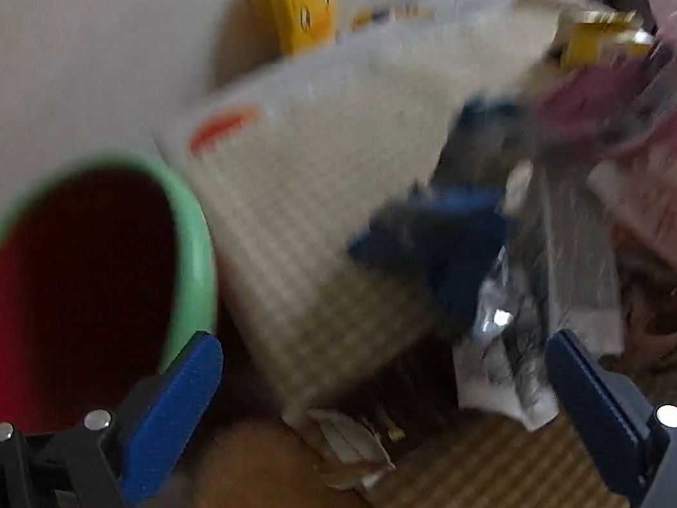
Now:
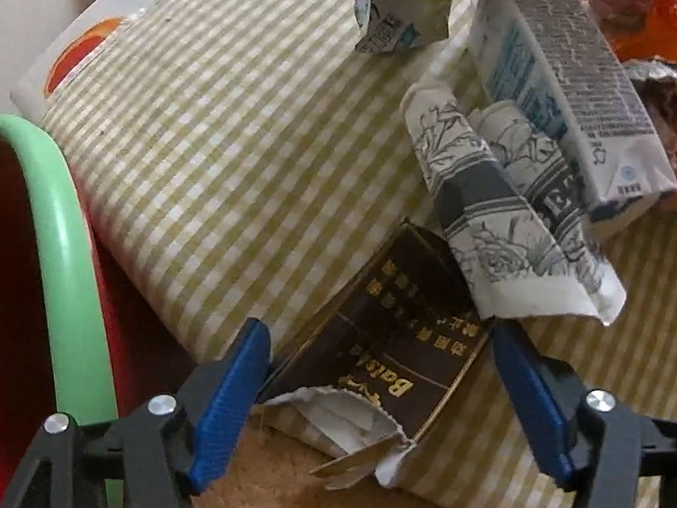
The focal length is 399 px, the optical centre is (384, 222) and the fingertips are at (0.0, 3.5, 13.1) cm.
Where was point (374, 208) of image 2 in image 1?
[414, 319]
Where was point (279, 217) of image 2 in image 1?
[349, 307]
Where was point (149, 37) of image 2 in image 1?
[279, 137]
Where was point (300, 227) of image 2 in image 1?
[361, 318]
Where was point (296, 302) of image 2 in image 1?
[344, 366]
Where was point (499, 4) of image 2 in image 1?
[539, 188]
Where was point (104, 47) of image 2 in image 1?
[244, 134]
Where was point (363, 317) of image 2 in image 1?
[384, 388]
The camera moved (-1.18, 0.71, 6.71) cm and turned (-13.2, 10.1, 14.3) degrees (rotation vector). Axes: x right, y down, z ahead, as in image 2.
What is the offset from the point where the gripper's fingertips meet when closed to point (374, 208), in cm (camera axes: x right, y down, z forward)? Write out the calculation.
In image 1: (414, 319)
Lens distortion: small
With the camera's turn undone = (414, 319) rotated by (13.2, -10.1, -14.3) degrees = (355, 224)
Disparity in x = 355 - 374 = -19 px
Pixels from centre = 355 - 384 = -29 px
Depth = (focal length · move right - pixels from centre · move ahead) / disparity = (399 · (-1.18) - (-29) · 6.71) / (-19) = (-470.82 - (-194.59)) / (-19) = -276.23 / (-19) = 14.5 cm
Right of the camera = (x - centre x) · depth / focal length = (374 - 384) · 14.5 / 399 = -0.4 cm
Down from the camera = (y - centre y) · depth / focal length = (208 - 222) · 14.5 / 399 = -0.5 cm
From the fingertips = (right, down, depth) - fingertips = (-0.4, -0.5, 14.5) - (0.0, 3.5, 13.1) = (-0.4, -4.0, 1.4) cm
Between the fingers? no
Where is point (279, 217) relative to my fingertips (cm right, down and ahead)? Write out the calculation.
In image 1: (349, 307)
Lens distortion: too large to triangulate
Depth by eye ≈ 14.8 cm
Right of the camera = (x - centre x) · depth / focal length = (279 - 384) · 14.8 / 399 = -3.9 cm
Down from the camera = (y - centre y) · depth / focal length = (217 - 222) · 14.8 / 399 = -0.2 cm
From the fingertips = (right, down, depth) - fingertips = (-3.9, -0.2, 14.8) - (0.0, 3.5, 13.1) = (-3.9, -3.7, 1.7) cm
Between the fingers? no
